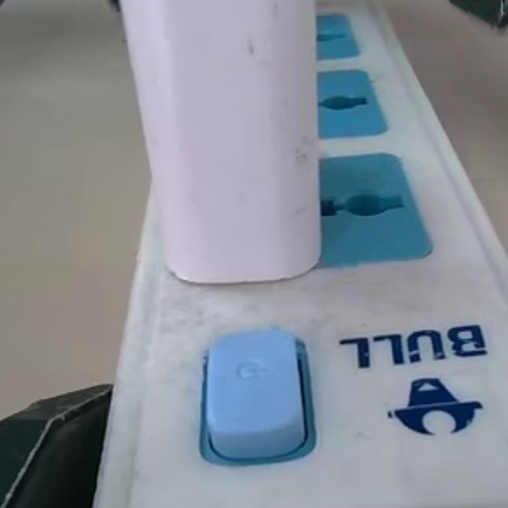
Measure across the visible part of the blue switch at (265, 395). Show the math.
Actual span ≈ 1.1 cm
Edges: (204, 395), (306, 395)
Apparent span = 306 - 204 = 102 px
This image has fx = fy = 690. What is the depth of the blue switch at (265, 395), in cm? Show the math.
Distance = focal length × actual span / apparent span = 690 × 1.1 / 102 = 7.4 cm
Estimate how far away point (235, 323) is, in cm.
8.9
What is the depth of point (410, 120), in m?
0.133
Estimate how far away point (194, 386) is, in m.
0.082
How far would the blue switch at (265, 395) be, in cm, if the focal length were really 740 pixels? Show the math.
Distance = focal length × actual span / apparent span = 740 × 1.1 / 102 = 8.0 cm
